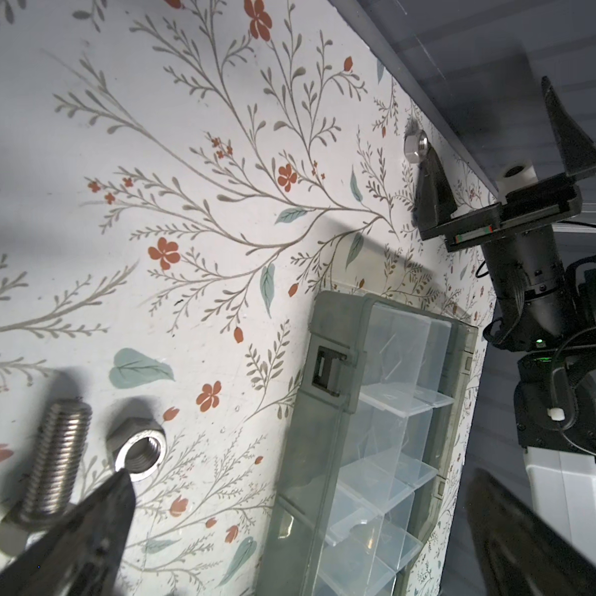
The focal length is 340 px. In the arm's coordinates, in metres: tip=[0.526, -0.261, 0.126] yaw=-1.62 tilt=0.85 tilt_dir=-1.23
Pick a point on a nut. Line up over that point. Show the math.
Nut: pixel (138, 439)
Going straight down, the gripper lands at: (141, 382)
Error right in the image ≈ -0.008 m
Error up in the image ≈ -0.020 m
Image right, in the arm's axes = (cos(yaw), sin(yaw)) = (cos(-1.62), sin(-1.62)) = (-0.049, -0.999)
Image up, in the arm's axes = (-sin(yaw), cos(yaw)) = (0.999, -0.049)
Move = error right × image right + error up × image up = -0.008 × (-0.049, -0.999) + (-0.020) × (0.999, -0.049) = (-0.020, 0.009) m
Target = tip + move = (0.526, -0.261) + (-0.020, 0.009) = (0.506, -0.252) m
Distance to move = √((-0.020)² + 0.009²) = 0.022 m
Lined up to begin with (within 0.02 m)? 0.022 ≥ 0.02, so no
